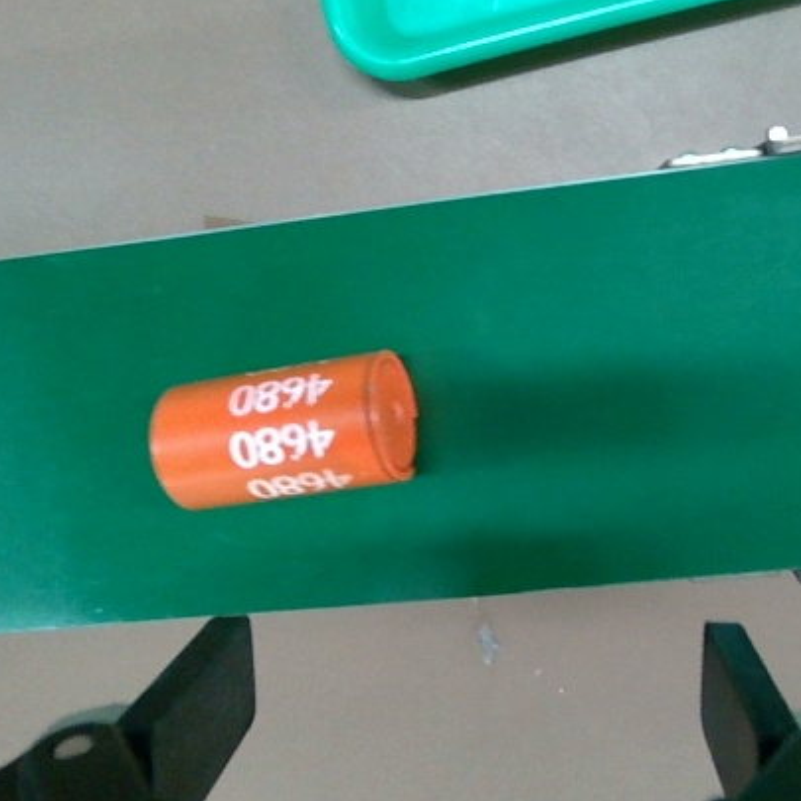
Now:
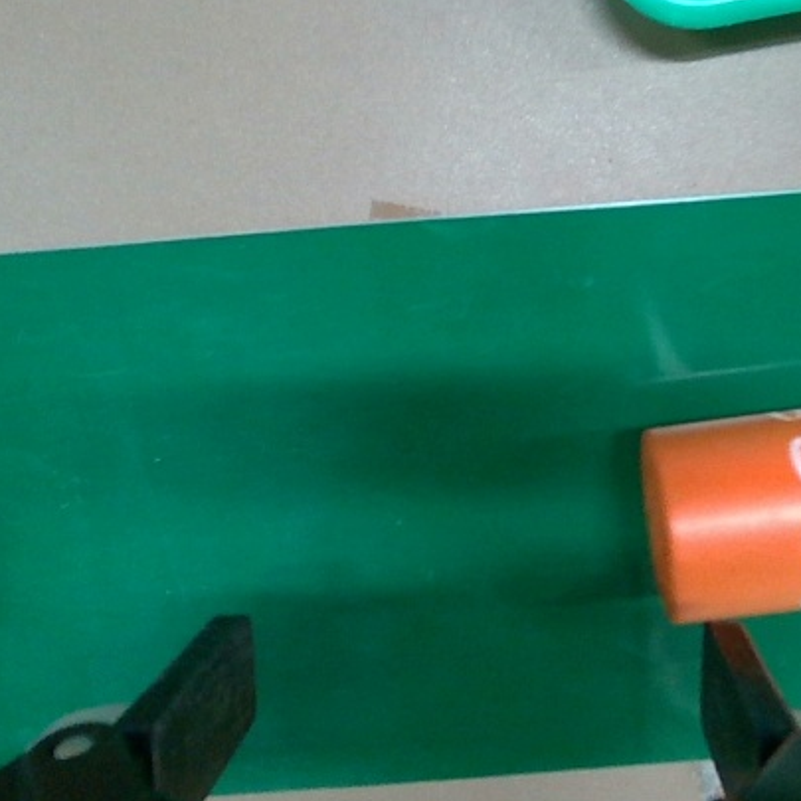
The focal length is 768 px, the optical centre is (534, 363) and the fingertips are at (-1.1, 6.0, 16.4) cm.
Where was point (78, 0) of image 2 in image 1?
out of view
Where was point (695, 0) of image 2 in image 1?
[397, 60]
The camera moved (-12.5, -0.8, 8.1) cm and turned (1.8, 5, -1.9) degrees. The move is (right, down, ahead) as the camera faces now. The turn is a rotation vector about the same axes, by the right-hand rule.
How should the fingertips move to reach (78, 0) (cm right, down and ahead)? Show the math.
Same point in image 1: out of view, so can't triangulate
Depth by eye ≈ 24.8 cm
Right of the camera ≈ -15.0 cm
Down from the camera ≈ -11.9 cm
From the fingertips = (right, down, depth) - fingertips = (-15.0, -11.9, 24.8) - (-1.1, 6.0, 16.4) = (-13.9, -17.9, 8.4) cm
Between the fingers? no
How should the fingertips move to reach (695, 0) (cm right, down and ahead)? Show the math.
Same point in image 1: (397, 60)
Lens distortion: small
Corrected for the turn = (397, 60) rotated by (-1.8, -5, 1.9) degrees = (339, 77)
Shift in x = 339 - 695 = -356 px
Pixels from centre = 339 - 534 = -195 px
Depth = (focal length * move right - pixels from centre * move ahead) / shift = (768 * (-12.5) - (-195) * 8.1) / (-356) = (-9600 - (-1579.5)) / (-356) = -8020.5 / (-356) = 22.5 cm
Right of the camera = (x - centre x) * depth / focal length = (695 - 534) * 22.5 / 768 = 4.7 cm
Down from the camera = (y - centre y) * depth / focal length = (0 - 363) * 22.5 / 768 = -10.6 cm
From the fingertips = (right, down, depth) - fingertips = (4.7, -10.6, 22.5) - (-1.1, 6.0, 16.4) = (5.8, -16.6, 6.1) cm
Between the fingers? no
